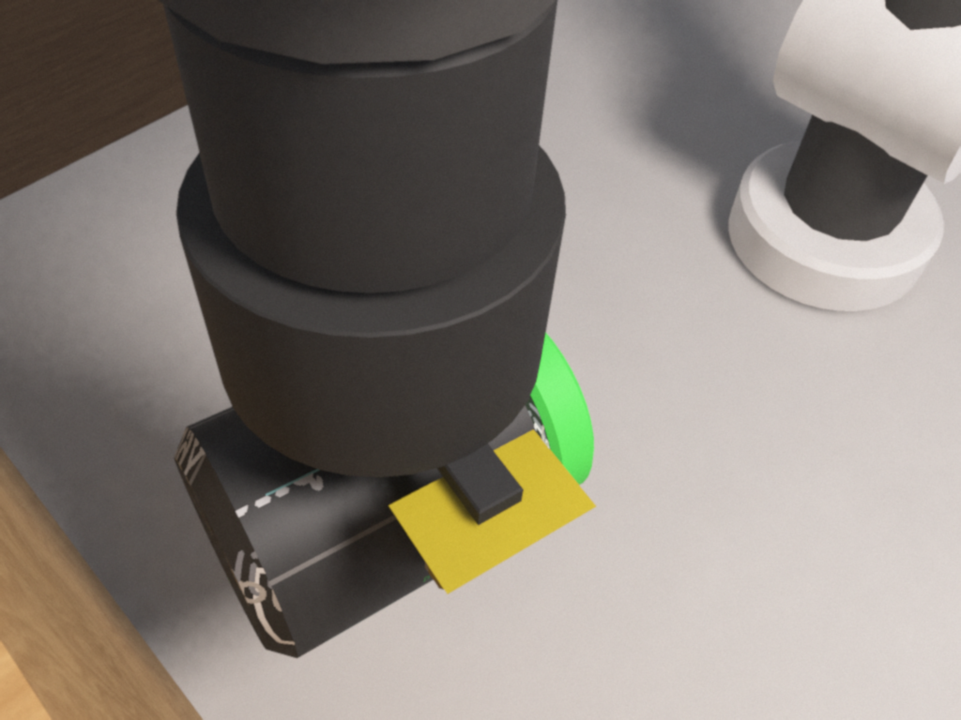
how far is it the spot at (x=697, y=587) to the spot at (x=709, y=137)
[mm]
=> 314 mm.
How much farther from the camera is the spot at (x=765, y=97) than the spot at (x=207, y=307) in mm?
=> 428 mm.
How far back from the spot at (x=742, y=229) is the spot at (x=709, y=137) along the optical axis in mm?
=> 79 mm.
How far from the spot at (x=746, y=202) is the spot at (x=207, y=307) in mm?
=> 386 mm.
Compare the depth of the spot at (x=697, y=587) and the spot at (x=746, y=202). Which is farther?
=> The spot at (x=746, y=202).
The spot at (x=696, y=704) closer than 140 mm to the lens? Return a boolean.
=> False
